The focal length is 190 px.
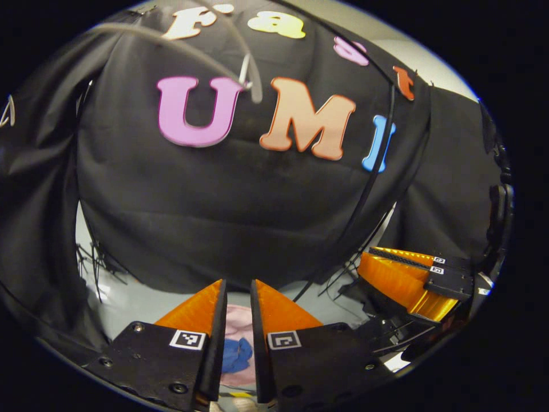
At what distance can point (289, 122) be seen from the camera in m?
0.518

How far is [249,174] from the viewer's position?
59.5cm

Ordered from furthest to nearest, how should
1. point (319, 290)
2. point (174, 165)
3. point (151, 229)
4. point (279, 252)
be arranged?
point (319, 290)
point (279, 252)
point (151, 229)
point (174, 165)

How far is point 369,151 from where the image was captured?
2.119 ft

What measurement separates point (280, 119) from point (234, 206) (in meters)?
0.371

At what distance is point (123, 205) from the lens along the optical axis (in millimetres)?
542

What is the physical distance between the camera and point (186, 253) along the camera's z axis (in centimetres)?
70.3

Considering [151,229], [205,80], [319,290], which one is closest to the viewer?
[205,80]

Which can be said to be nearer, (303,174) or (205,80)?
(205,80)

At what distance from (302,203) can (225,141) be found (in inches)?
14.84

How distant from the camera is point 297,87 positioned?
0.461m

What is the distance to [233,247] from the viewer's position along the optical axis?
74.0cm

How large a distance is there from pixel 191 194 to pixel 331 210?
0.573 meters

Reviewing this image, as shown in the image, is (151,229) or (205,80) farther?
(151,229)

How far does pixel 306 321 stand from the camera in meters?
0.098

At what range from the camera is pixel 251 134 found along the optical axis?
1.741ft

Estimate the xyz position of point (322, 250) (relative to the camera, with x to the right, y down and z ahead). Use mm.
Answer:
(241, 241, 850)

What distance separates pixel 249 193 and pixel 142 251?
582 mm

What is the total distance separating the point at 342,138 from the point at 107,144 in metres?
0.859

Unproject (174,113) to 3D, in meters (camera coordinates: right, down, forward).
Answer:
(-0.303, -0.343, 0.452)

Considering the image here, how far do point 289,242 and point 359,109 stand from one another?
0.692m

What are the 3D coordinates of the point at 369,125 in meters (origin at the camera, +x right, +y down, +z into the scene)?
(0.385, -0.347, 0.584)
